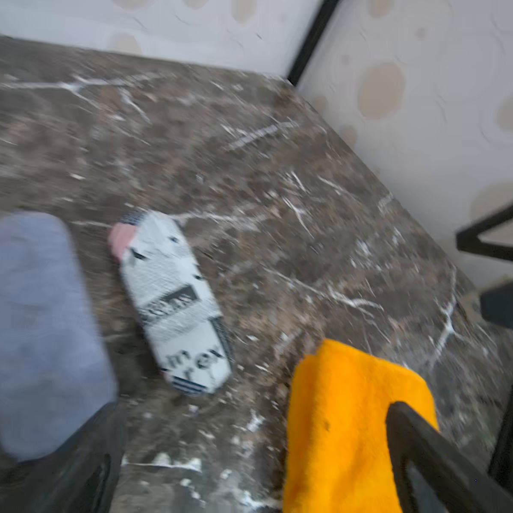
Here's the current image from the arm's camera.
How far is it, along the gripper's heading, from the fingertips to the orange cloth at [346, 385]? In cm, please. Digits only.
9.8
The orange cloth left of the gripper? Reply YES or NO.
NO
